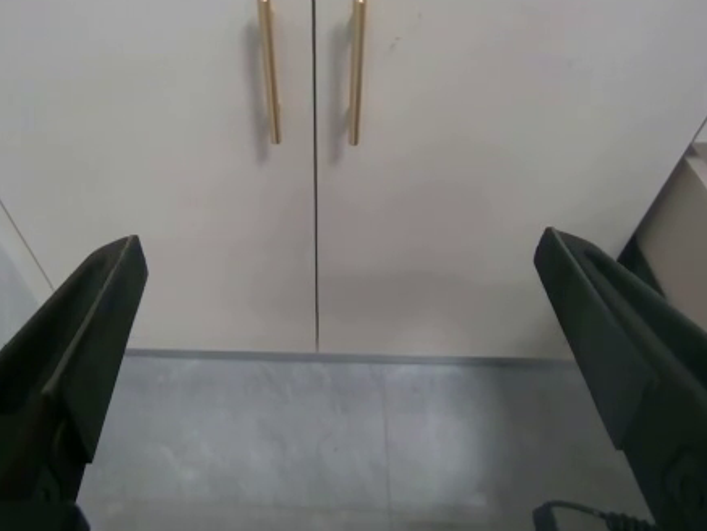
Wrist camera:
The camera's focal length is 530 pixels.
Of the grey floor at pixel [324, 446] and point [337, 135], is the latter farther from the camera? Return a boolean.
False
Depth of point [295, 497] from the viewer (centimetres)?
81.3 cm or so.
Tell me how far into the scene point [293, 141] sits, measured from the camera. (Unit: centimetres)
It's roughly 55.8 cm from the lens.
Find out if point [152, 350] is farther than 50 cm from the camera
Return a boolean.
True
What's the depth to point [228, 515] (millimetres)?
Looks like 783 mm.
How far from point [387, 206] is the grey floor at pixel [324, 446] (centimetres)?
Around 44.7 cm, point to point.
